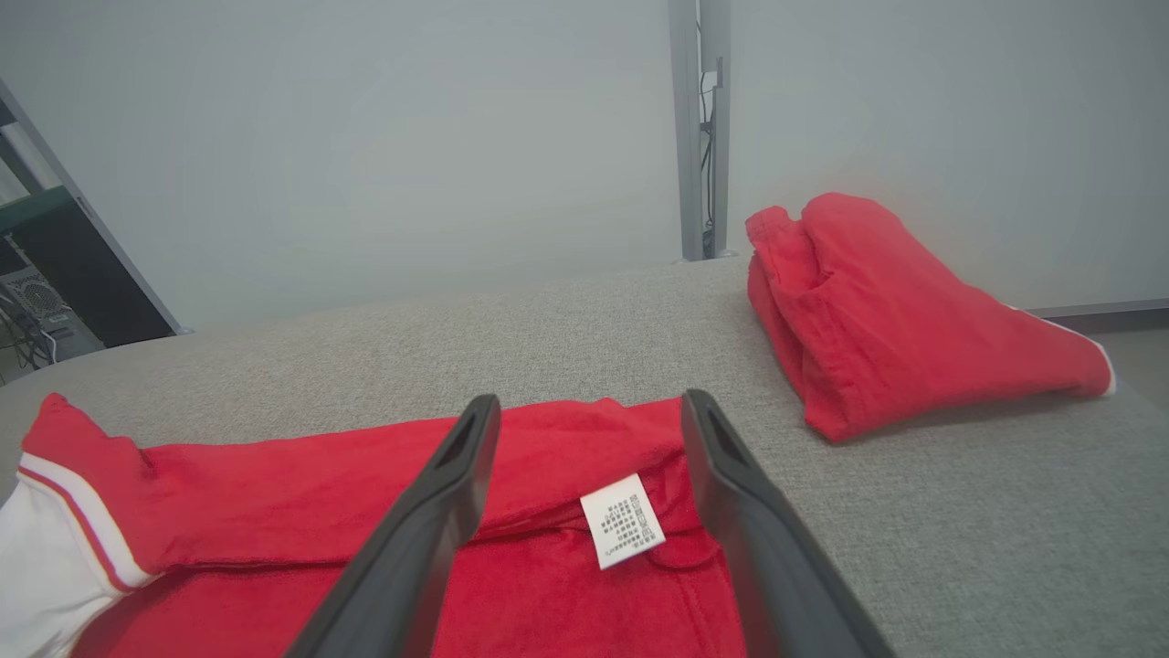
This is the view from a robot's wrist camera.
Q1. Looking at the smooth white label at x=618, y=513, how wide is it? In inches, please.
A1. 1.0 in

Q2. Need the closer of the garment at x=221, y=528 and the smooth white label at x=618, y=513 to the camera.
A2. The smooth white label

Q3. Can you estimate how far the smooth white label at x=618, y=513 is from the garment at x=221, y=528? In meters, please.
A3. 0.185 m

